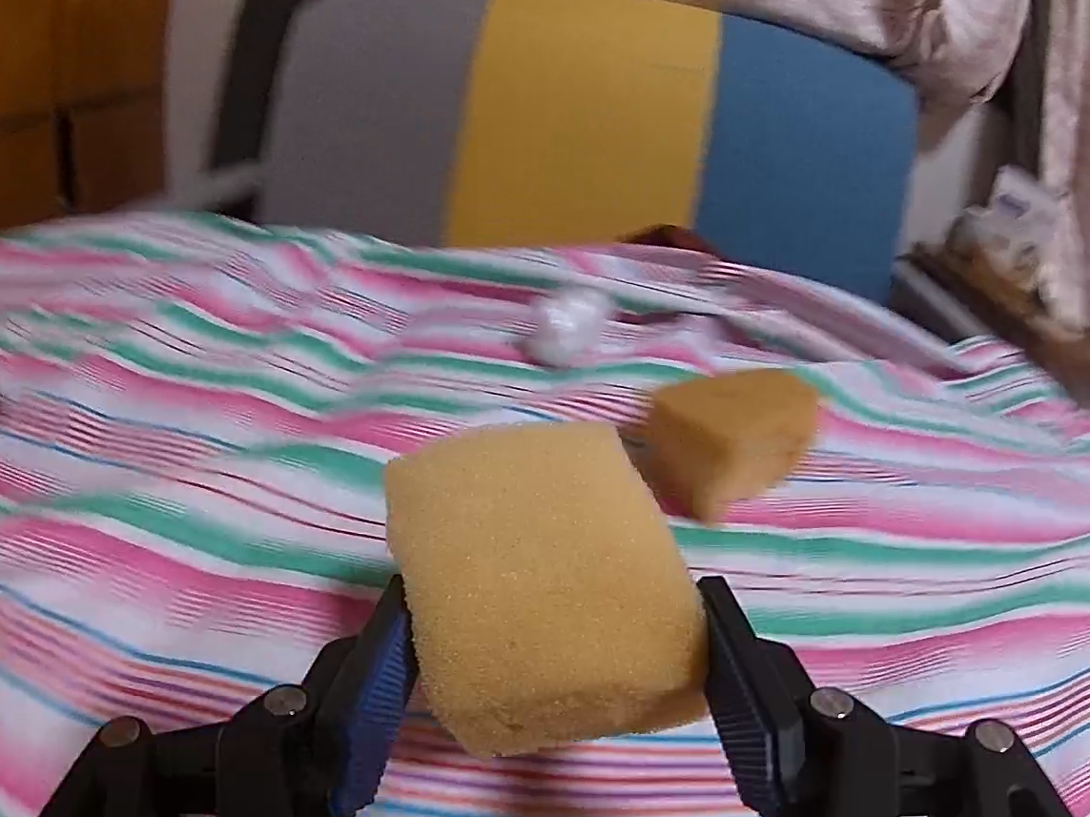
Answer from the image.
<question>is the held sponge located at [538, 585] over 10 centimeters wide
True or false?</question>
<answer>False.</answer>
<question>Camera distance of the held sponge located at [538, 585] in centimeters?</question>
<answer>10.8</answer>
